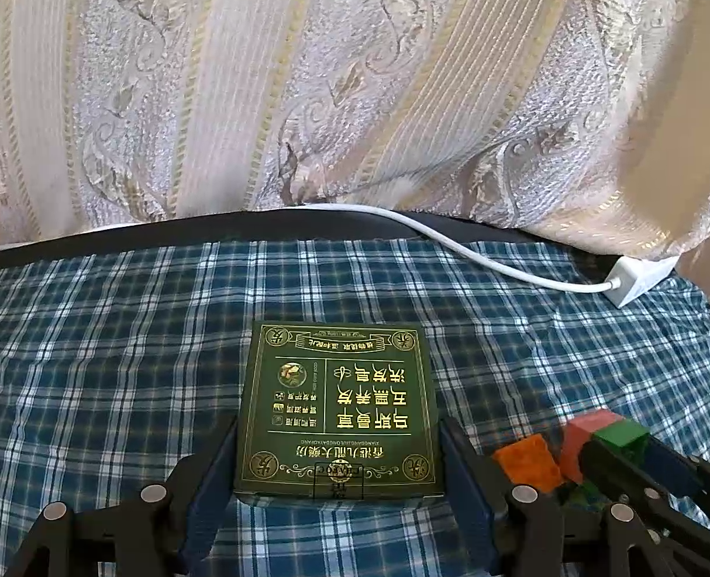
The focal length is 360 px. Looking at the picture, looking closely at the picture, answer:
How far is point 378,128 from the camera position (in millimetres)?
257

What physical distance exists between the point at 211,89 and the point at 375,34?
0.124 meters

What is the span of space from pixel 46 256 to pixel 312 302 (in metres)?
0.265

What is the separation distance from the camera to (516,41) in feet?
0.578

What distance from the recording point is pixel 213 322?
21.4 cm

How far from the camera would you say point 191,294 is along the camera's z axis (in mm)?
231

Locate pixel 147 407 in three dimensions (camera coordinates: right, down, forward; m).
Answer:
(-0.113, 0.062, 0.165)

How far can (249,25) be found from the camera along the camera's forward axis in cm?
19.3

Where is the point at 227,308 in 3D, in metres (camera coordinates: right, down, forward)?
(-0.083, 0.012, 0.225)

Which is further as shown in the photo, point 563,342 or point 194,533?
point 563,342

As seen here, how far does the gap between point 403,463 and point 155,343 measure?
16.9 cm

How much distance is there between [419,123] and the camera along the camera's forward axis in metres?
0.244

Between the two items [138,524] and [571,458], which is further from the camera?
[571,458]

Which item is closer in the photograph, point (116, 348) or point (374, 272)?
point (116, 348)

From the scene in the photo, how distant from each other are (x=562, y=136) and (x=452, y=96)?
0.275 ft

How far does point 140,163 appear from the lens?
0.250 meters

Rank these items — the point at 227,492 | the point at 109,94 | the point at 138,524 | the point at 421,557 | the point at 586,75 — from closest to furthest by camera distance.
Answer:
1. the point at 138,524
2. the point at 227,492
3. the point at 421,557
4. the point at 586,75
5. the point at 109,94

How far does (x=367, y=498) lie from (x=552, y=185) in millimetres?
270

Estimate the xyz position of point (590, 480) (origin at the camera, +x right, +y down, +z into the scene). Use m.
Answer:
(0.112, 0.085, 0.124)

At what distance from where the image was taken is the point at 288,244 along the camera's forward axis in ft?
0.935

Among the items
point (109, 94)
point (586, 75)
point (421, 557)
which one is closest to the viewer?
point (421, 557)

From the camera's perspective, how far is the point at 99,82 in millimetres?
182

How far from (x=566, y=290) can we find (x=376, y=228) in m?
0.174
